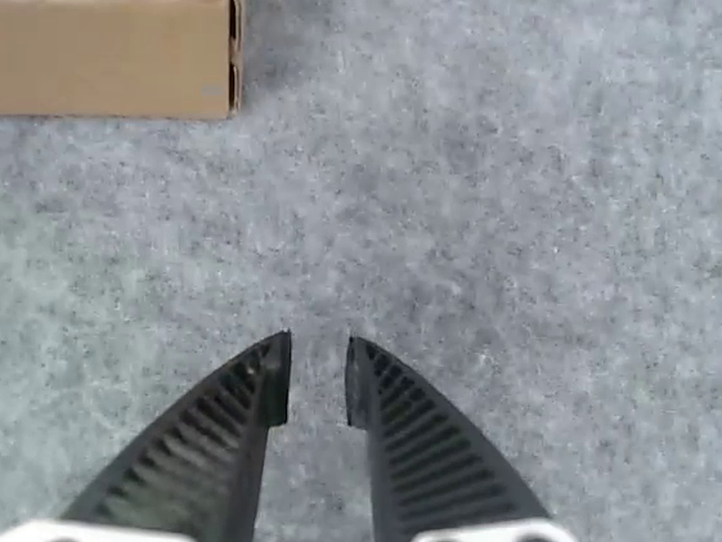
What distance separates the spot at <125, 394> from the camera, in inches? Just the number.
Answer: 5.7
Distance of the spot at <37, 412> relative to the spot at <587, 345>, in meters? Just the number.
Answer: 0.148
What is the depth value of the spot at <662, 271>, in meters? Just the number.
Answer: 0.181
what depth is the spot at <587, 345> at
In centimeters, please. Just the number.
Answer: 17.1
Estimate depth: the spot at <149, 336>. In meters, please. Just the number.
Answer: 0.150
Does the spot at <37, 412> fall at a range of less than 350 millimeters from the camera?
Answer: yep
